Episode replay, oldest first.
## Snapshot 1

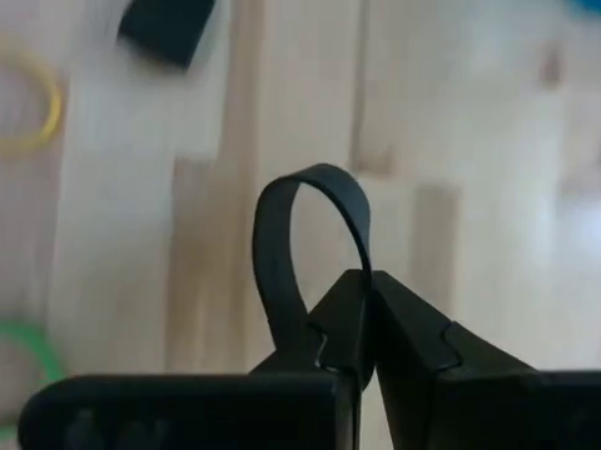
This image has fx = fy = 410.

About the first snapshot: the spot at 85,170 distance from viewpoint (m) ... 0.130
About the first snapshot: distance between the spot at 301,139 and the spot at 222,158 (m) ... 0.028
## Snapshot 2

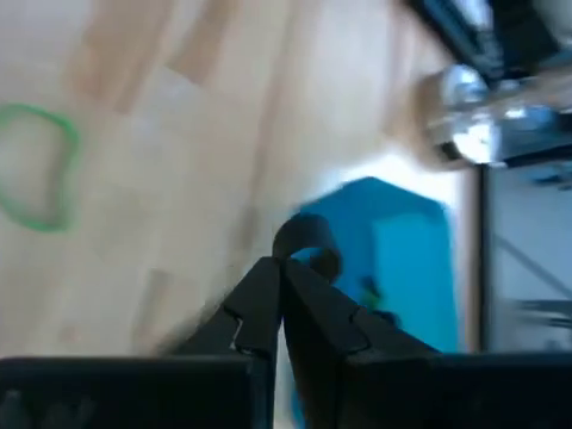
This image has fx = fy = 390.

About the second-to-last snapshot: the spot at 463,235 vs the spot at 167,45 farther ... spot at 463,235
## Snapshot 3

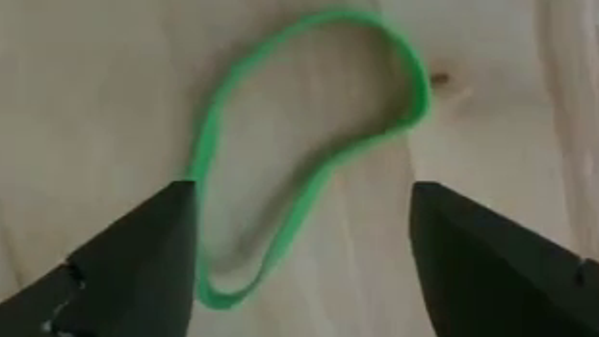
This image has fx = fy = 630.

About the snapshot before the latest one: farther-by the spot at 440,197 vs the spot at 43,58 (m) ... 0.280
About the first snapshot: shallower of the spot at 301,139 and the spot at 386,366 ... spot at 386,366
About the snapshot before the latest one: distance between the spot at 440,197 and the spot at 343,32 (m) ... 0.221
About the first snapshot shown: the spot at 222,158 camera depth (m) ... 0.137
